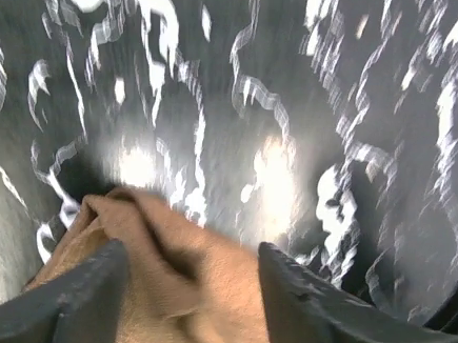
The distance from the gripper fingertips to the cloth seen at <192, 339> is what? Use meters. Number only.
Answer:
0.075
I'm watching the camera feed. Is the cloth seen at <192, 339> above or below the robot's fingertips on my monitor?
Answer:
below
